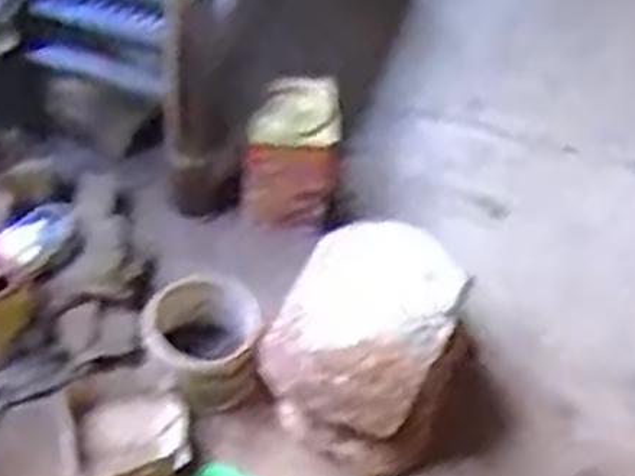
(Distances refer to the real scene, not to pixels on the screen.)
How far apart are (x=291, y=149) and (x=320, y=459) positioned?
0.561 m

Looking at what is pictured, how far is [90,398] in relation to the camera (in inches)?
65.73

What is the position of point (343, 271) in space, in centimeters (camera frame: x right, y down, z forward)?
(4.0, 5.1, 163.7)

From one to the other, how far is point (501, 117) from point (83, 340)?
0.950 metres

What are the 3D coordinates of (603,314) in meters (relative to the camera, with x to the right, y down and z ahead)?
(0.515, 0.138, 1.962)

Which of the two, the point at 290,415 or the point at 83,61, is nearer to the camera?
the point at 290,415

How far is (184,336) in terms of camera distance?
1718 millimetres

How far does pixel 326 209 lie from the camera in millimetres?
1960

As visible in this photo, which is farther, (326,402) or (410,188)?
(410,188)

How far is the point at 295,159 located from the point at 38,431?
65.2 centimetres

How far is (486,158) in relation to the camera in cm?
210.9

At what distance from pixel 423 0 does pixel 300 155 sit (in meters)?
0.525

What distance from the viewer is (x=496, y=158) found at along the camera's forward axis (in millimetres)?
2116

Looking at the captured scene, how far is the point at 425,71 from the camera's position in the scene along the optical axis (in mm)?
2126

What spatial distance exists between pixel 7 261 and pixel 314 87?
0.638 m

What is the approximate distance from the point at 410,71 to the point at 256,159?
0.399 meters

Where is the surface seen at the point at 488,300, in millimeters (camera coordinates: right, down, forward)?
(303, 111, 1921)

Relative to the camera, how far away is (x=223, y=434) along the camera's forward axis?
166.8 cm

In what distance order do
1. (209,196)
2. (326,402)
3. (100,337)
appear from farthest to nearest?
(209,196) → (100,337) → (326,402)

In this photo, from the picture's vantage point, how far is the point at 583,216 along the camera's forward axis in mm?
2104

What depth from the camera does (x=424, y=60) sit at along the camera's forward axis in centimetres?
213.8

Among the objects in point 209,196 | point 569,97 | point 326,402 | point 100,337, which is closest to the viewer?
point 326,402
